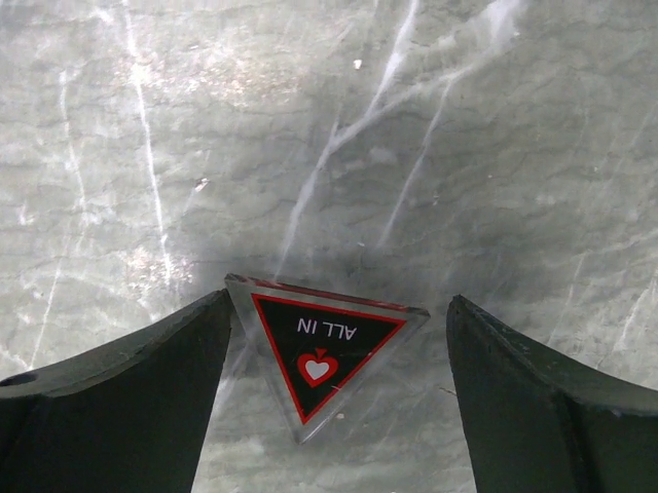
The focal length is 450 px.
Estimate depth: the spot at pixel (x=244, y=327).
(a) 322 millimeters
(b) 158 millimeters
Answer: b
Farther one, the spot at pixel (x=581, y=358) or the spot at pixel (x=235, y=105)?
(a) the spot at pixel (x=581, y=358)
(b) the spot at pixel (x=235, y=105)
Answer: a
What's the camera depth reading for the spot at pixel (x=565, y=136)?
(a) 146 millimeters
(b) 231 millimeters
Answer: a
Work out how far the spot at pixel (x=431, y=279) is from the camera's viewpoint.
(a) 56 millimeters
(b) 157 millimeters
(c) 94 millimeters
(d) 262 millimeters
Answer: b
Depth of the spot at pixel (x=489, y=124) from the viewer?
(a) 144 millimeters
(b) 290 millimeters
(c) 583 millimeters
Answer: a
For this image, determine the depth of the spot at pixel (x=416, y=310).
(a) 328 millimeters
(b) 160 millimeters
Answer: b
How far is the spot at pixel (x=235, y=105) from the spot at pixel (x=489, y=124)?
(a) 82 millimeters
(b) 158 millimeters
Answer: a
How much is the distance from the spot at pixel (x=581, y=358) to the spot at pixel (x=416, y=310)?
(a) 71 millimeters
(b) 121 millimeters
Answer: a
